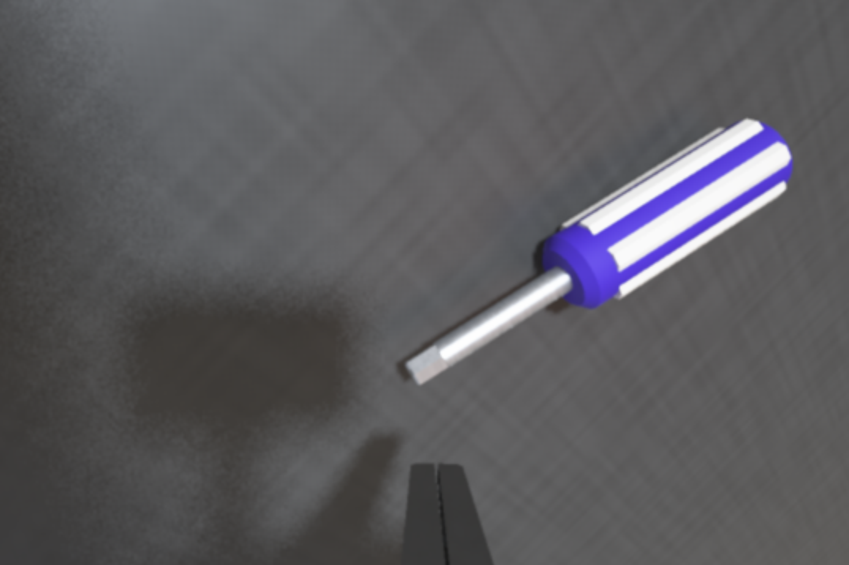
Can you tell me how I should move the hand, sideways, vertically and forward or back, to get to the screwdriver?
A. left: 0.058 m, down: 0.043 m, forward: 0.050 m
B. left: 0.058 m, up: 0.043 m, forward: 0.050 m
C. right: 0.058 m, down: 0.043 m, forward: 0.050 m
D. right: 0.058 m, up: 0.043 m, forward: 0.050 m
D
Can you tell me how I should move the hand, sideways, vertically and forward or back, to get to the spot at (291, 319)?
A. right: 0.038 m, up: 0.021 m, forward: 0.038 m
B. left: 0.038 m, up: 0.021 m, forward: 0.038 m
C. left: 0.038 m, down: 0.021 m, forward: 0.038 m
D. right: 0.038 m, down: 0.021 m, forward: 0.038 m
B
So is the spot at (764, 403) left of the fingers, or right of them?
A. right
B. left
A
